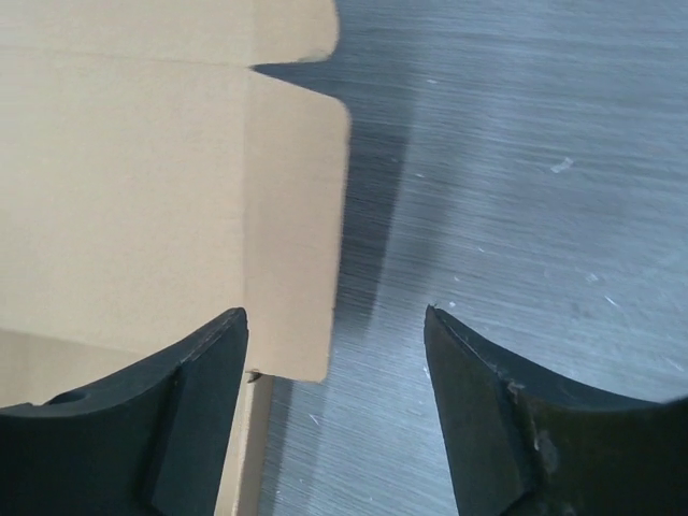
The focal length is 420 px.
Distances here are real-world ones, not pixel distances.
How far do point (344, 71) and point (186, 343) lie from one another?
0.846 feet

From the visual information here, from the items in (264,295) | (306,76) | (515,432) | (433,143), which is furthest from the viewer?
(306,76)

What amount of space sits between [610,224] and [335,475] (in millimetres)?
258

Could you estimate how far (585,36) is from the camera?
0.842 ft

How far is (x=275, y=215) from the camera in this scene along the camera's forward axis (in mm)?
226

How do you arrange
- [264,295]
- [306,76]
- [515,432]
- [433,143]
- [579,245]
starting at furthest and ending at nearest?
[306,76]
[433,143]
[579,245]
[264,295]
[515,432]

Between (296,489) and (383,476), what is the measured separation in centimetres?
7.3

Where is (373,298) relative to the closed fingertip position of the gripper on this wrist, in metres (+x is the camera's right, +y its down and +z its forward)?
(0.028, 0.008, 0.156)

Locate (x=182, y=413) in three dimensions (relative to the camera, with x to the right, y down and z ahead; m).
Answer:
(-0.033, 0.032, 0.089)

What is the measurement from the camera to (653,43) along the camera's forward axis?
24.6cm

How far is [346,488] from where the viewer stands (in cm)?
31.7

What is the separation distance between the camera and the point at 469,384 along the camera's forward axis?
97 mm

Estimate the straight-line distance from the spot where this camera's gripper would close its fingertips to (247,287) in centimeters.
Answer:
10.0

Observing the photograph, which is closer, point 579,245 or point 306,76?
point 579,245

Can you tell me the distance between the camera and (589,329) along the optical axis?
262 millimetres

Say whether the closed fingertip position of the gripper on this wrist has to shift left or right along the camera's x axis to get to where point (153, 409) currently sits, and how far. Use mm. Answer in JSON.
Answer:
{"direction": "left", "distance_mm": 31}

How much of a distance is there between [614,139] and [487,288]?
0.118 meters

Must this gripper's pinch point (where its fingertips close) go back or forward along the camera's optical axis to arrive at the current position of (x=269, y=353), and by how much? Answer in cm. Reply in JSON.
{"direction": "forward", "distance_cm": 9.4}

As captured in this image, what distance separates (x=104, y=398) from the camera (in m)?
0.071

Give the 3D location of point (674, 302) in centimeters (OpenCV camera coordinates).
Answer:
(19.9, 2.4, 24.7)

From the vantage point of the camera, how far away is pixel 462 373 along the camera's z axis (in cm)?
10.2

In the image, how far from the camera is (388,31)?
29.5 cm

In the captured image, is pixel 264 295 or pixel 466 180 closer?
pixel 264 295

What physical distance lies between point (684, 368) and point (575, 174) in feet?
0.429

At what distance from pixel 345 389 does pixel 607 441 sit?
27.6 cm

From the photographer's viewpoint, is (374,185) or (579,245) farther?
(374,185)

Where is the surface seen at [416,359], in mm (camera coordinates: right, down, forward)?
(55, 68, 297)
